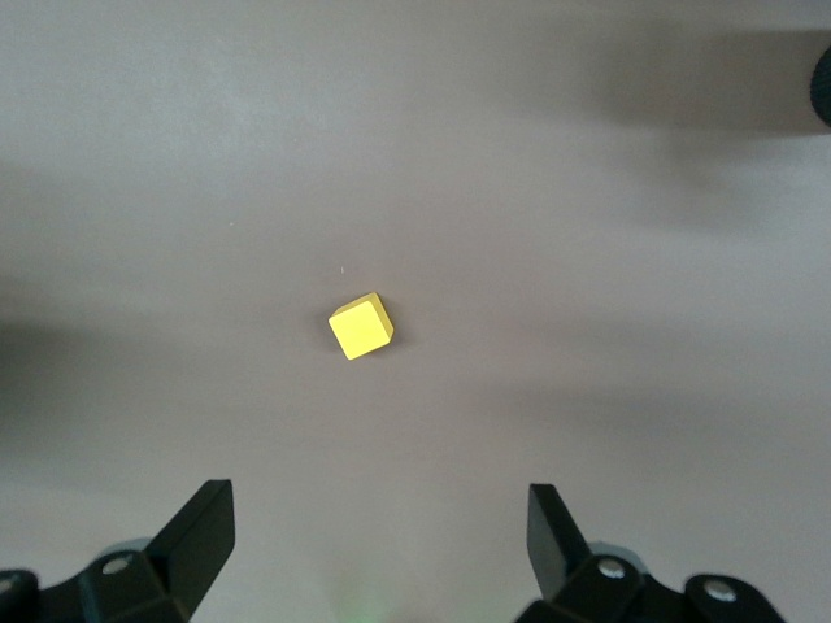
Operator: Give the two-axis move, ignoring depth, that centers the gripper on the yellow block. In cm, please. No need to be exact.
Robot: 4 left, 1 up
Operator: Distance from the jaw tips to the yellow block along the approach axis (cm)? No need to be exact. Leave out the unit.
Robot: 36
